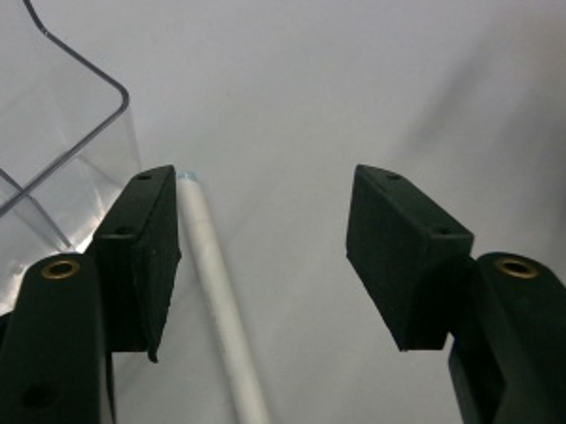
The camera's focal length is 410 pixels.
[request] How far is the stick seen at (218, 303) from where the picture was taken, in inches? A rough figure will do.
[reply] around 7in
